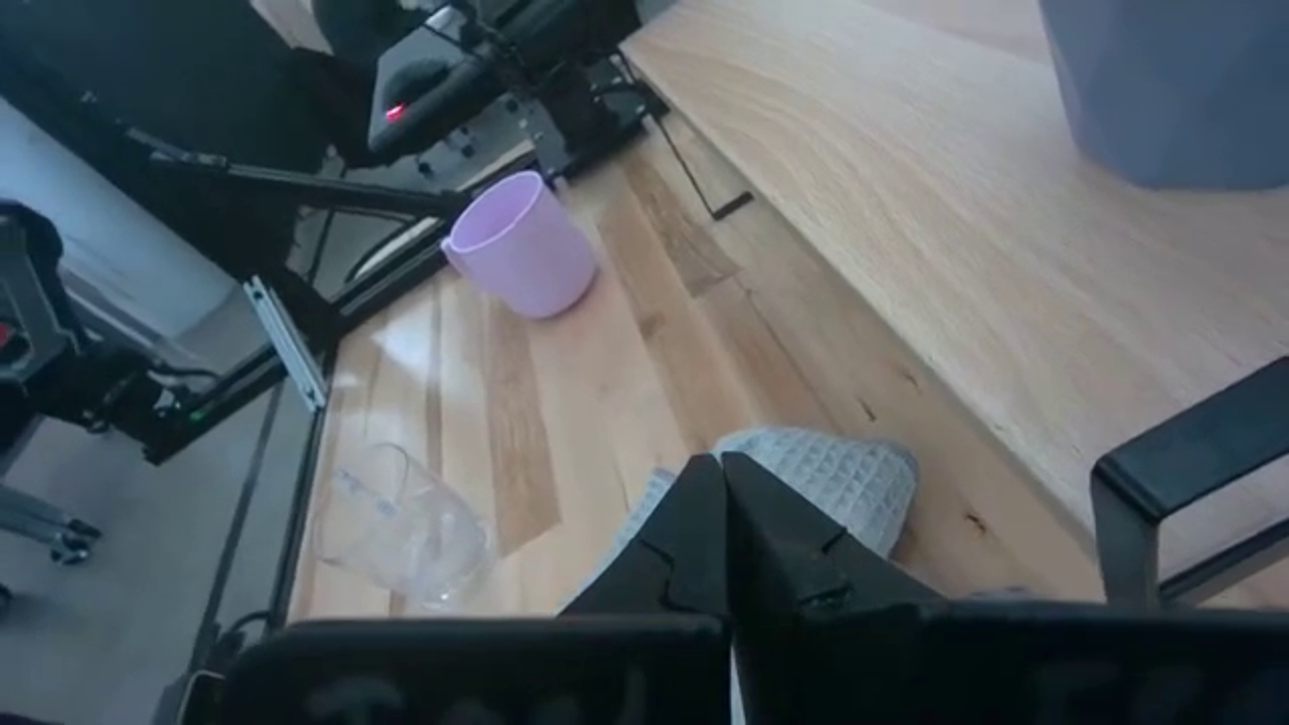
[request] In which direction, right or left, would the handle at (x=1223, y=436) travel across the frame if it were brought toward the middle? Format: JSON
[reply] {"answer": "left"}
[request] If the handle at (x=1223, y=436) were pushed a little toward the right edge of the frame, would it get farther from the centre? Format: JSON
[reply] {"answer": "yes"}
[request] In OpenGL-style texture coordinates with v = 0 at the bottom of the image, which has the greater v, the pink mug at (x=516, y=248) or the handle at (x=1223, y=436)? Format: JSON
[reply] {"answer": "the pink mug"}
